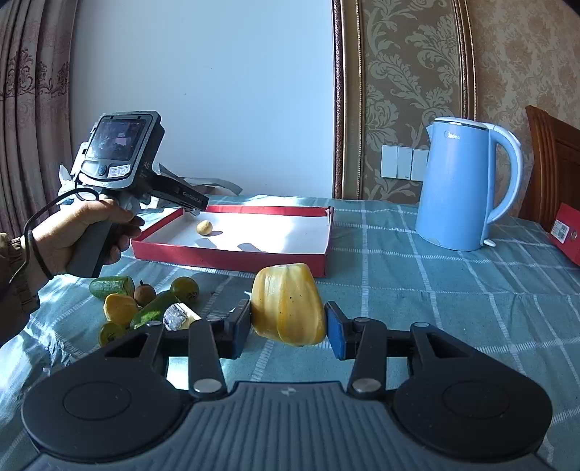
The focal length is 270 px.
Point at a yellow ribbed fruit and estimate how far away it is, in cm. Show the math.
Position in the image: (288, 304)
Edges: (284, 264), (290, 345)
Span in pixels = sqrt((290 - 284)**2 + (345 - 264)**2) = 81 px
Physical span ~ 4.0 cm
Depth = focal length * physical span / span in pixels = 270 * 4.0 / 81 = 13.3 cm
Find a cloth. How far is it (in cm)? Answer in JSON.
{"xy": [435, 290], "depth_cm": 32.0}
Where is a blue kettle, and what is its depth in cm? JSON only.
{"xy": [467, 184], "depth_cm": 38.3}
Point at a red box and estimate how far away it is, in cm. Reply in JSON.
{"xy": [232, 258], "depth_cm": 36.3}
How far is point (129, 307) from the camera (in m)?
0.269
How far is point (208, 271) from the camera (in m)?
0.377
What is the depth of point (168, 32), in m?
0.712
